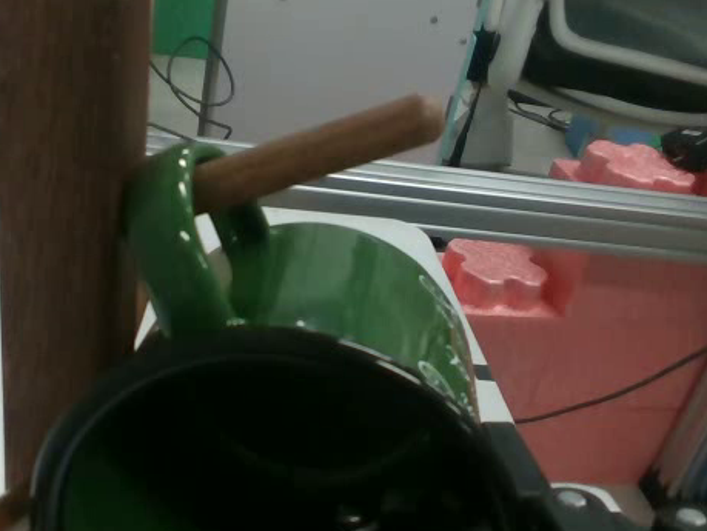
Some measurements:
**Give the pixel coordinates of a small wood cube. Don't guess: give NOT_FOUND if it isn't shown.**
NOT_FOUND

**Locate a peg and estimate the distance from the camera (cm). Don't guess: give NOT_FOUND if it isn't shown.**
column 319, row 142, 16.8 centimetres

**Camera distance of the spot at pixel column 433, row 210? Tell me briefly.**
The spot at pixel column 433, row 210 sits about 101.1 centimetres away.

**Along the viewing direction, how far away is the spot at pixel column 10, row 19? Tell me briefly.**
Roughly 14.5 centimetres.

